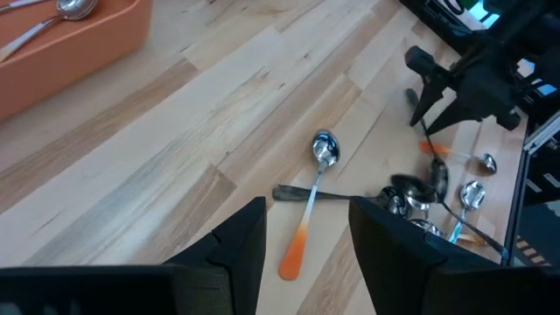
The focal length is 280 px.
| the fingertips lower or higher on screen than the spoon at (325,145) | lower |
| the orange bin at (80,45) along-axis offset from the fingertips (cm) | 17 |
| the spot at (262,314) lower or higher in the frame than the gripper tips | lower |
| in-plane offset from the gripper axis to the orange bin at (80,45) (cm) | left 19, up 7 |
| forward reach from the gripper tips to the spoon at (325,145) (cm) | 26 |
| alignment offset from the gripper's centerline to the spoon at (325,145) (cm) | right 5, down 5 |
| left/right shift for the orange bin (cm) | left 19 |
